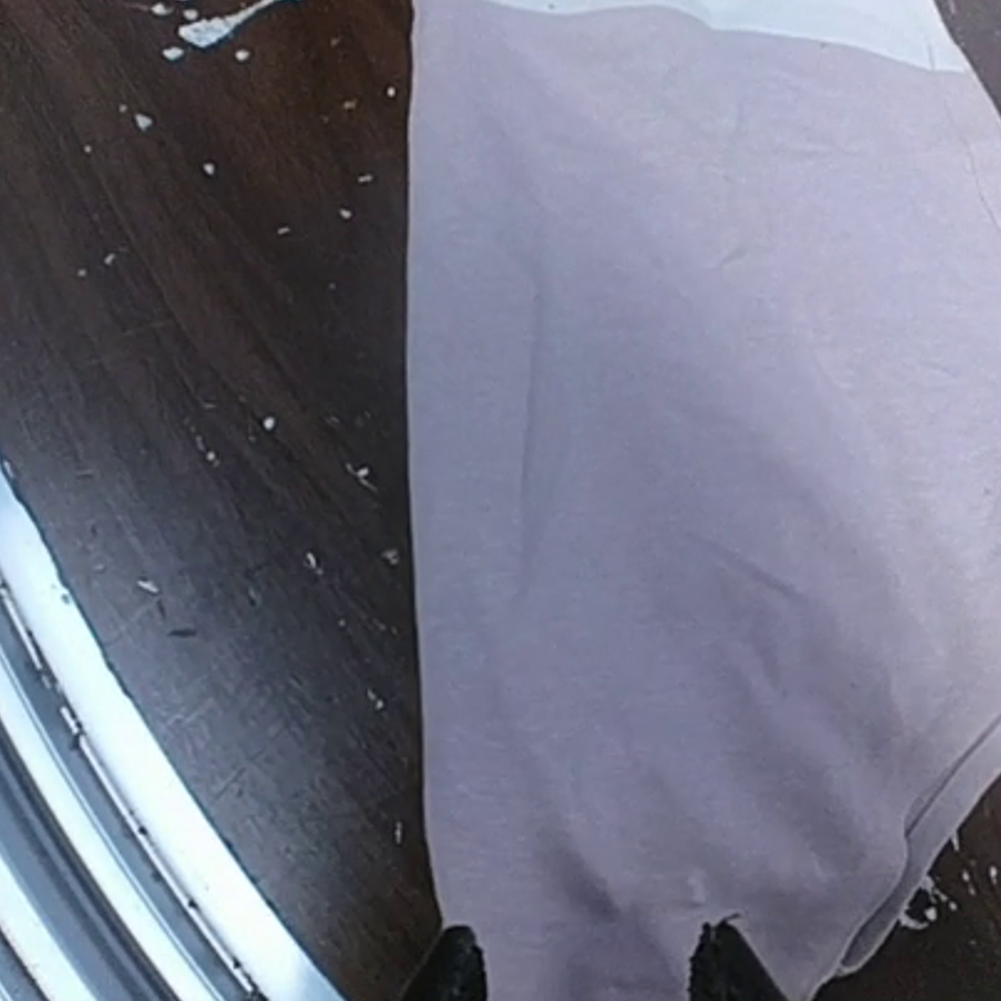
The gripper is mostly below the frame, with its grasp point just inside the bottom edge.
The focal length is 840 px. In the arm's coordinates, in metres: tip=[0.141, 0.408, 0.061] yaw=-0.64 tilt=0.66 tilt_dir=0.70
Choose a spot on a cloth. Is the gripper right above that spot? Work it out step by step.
Cloth: at (768, 408)
Where the gripper would land: (541, 885)
Gap right in the image ≈ 0.048 m
Gap up in the image ≈ 0.092 m
Image right, in the arm's axes = (cos(yaw), sin(yaw)) = (cos(-0.64), sin(-0.64)) = (0.802, -0.597)
Image up, in the arm's axes = (-sin(yaw), cos(yaw)) = (0.597, 0.802)
Move = gap right * image right + gap up * image up = 0.048 * (0.802, -0.597) + 0.092 * (0.597, 0.802) = (0.093, 0.045) m
Target = tip + move = (0.141, 0.408) + (0.093, 0.045) = (0.234, 0.453) m
Length of the move = sqrt(0.093^2 + 0.045^2) = 0.103 m
Lined up (within 0.02 m)? 0.103 >= 0.02, so no
